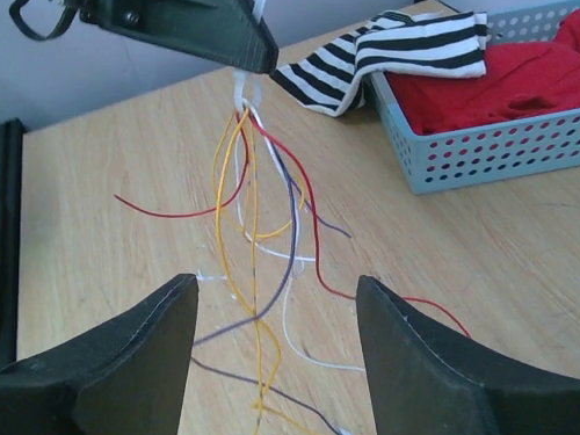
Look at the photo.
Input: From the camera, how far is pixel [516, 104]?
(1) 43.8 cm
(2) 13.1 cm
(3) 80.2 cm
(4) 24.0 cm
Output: 1
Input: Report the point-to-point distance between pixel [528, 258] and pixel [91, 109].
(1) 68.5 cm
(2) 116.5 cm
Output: 1
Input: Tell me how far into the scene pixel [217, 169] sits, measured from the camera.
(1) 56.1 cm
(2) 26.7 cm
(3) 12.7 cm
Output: 1
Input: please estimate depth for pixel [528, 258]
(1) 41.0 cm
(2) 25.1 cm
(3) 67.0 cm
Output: 1
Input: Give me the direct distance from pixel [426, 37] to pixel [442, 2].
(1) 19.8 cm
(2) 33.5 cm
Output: 2
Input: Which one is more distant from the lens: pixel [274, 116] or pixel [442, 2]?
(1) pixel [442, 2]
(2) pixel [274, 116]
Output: 1
